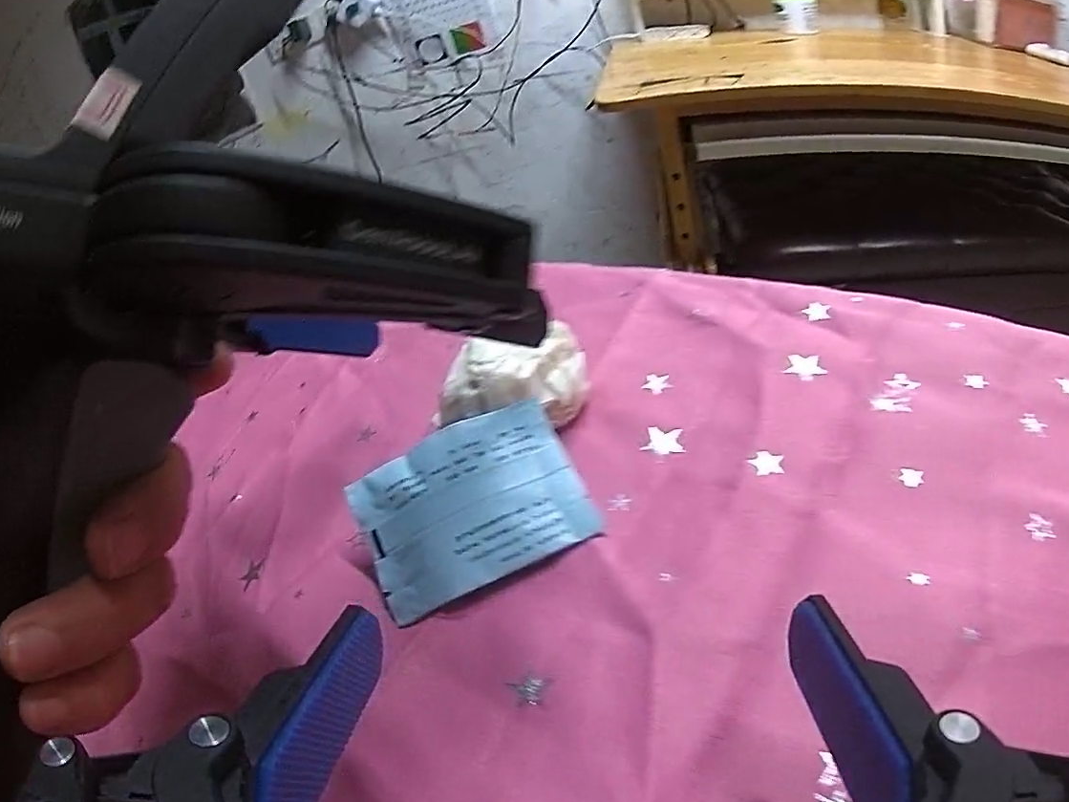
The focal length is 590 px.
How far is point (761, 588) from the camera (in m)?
0.154
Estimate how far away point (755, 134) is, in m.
0.667
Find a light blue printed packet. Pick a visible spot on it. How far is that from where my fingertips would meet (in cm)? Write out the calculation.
Where the fingertips would meet: at (584, 618), depth ~ 12.9 cm
Light blue printed packet: at (489, 496), depth ~ 17.7 cm
Ahead = object depth - fingertip depth = 17.7 - 12.9 = 4.8 cm
Right of the fingertips ~ -2.9 cm
Down from the fingertips ~ -2.4 cm
Straight-line distance = sqrt(ahead**2 + right**2 + down**2) = sqrt(4.8**2 + (-2.9)**2 + (-2.4)**2) = 6.1 cm
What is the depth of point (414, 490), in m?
0.177
